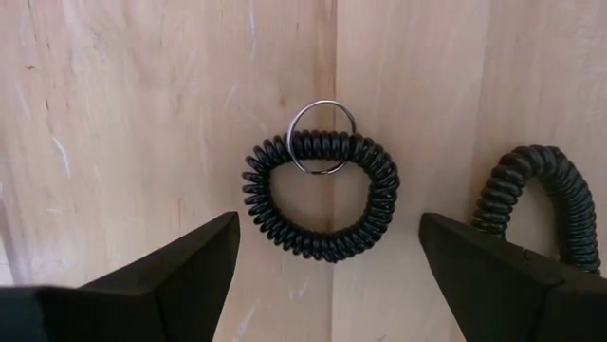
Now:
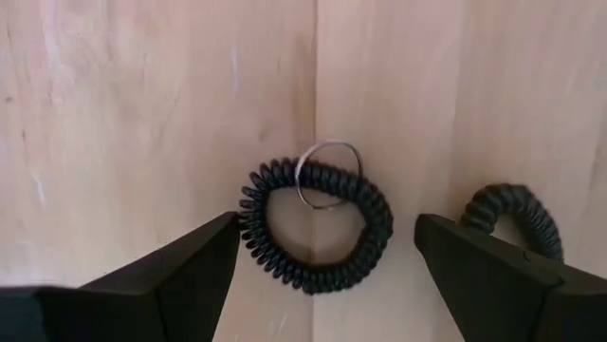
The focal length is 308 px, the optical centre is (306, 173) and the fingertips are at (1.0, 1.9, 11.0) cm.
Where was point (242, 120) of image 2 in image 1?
[260, 86]
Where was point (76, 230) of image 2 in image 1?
[100, 199]
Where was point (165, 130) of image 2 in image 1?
[183, 96]
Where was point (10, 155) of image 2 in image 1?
[37, 124]
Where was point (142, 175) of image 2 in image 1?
[161, 142]
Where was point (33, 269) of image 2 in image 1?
[62, 237]
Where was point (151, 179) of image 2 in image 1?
[170, 146]
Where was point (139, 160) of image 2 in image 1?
[158, 127]
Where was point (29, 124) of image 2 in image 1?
[52, 93]
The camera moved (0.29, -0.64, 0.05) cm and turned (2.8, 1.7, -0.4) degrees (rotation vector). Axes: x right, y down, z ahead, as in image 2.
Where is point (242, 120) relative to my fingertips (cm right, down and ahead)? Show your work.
Same point in image 1: (260, 86)
Lens distortion: small
With the camera's turn undone = (260, 86) rotated by (-2.8, -1.7, 0.4) degrees = (252, 101)
Disparity in y = 101 - 120 = -19 px
Pixels from centre = 101 - 173 = -72 px
Depth = (focal length · move down - pixels from centre · move ahead) / disparity = (308 · (-0.64) - (-72) · 0.05) / (-19) = (-197.12 - (-3.6)) / (-19) = -193.52 / (-19) = 10.2 cm
Right of the camera = (x - centre x) · depth / focal length = (242 - 306) · 10.2 / 308 = -2.1 cm
Down from the camera = (y - centre y) · depth / focal length = (120 - 173) · 10.2 / 308 = -1.8 cm
From the fingertips = (right, down, depth) - fingertips = (-2.1, -1.8, 10.2) - (1.0, 1.9, 11.0) = (-3.1, -3.7, -0.8) cm
If I closed now, would that point be between the fingertips? no
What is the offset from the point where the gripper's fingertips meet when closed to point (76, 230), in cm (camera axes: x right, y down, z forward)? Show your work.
Same point in image 1: (100, 199)
Lens distortion: small
With the camera's turn undone = (100, 199) rotated by (-2.8, -1.7, 0.4) degrees = (85, 213)
Disparity in y = 213 - 230 = -17 px
Pixels from centre = 213 - 173 = 40 px
Depth = (focal length · move down - pixels from centre · move ahead) / disparity = (308 · (-0.64) - 40 · 0.05) / (-17) = (-197.12 - 2) / (-17) = -199.12 / (-17) = 11.7 cm
Right of the camera ≈ -8.9 cm
Down from the camera ≈ 2.2 cm
From the fingertips = (right, down, depth) - fingertips = (-8.9, 2.2, 11.7) - (1.0, 1.9, 11.0) = (-9.9, 0.3, 0.7) cm
If I closed now, would that point be between the fingertips? no
